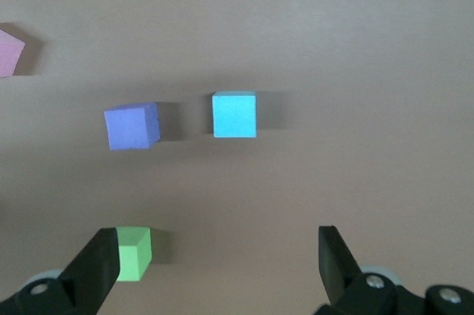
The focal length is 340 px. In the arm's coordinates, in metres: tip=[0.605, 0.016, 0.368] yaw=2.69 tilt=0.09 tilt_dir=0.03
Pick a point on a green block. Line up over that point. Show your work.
Green block: at (134, 252)
Spot straight below the gripper: (250, 114)
Offset right in the picture ~ -0.179 m
Offset up in the picture ~ -0.211 m
Picture right, in the arm's axes = (cos(yaw), sin(yaw)) = (cos(2.69), sin(2.69)) = (-0.900, 0.436)
Picture up, in the arm's axes = (-sin(yaw), cos(yaw)) = (-0.436, -0.900)
Move = offset right * picture right + offset up * picture up = -0.179 * (-0.900, 0.436) + (-0.211) * (-0.436, -0.900) = (0.253, 0.112) m
Goal = tip + move = (0.605, 0.016) + (0.253, 0.112) = (0.858, 0.128) m
Distance to move = sqrt(0.253**2 + 0.112**2) = 0.277 m
Already lined up (within 0.02 m)? 0.277 >= 0.02, so no
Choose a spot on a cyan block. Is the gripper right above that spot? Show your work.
Cyan block: at (234, 114)
Spot straight below the gripper: (250, 114)
Offset right in the picture ~ -0.024 m
Offset up in the picture ~ 0.001 m
Picture right, in the arm's axes = (cos(yaw), sin(yaw)) = (cos(2.69), sin(2.69)) = (-0.900, 0.436)
Picture up, in the arm's axes = (-sin(yaw), cos(yaw)) = (-0.436, -0.900)
Move = offset right * picture right + offset up * picture up = -0.024 * (-0.900, 0.436) + 0.001 * (-0.436, -0.900) = (0.021, -0.011) m
Goal = tip + move = (0.605, 0.016) + (0.021, -0.011) = (0.626, 0.005) m
Distance to move = sqrt(0.021**2 + (-0.011)**2) = 0.024 m
Lined up (within 0.02 m)? 0.024 >= 0.02, so no
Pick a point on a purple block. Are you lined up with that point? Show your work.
Purple block: at (132, 125)
Spot straight below the gripper: (250, 114)
Offset right in the picture ~ -0.167 m
Offset up in the picture ~ -0.015 m
Picture right, in the arm's axes = (cos(yaw), sin(yaw)) = (cos(2.69), sin(2.69)) = (-0.900, 0.436)
Picture up, in the arm's axes = (-sin(yaw), cos(yaw)) = (-0.436, -0.900)
Move = offset right * picture right + offset up * picture up = -0.167 * (-0.900, 0.436) + (-0.015) * (-0.436, -0.900) = (0.157, -0.059) m
Goal = tip + move = (0.605, 0.016) + (0.157, -0.059) = (0.762, -0.043) m
Distance to move = sqrt(0.157**2 + (-0.059)**2) = 0.168 m
Lined up (within 0.02 m)? 0.168 >= 0.02, so no
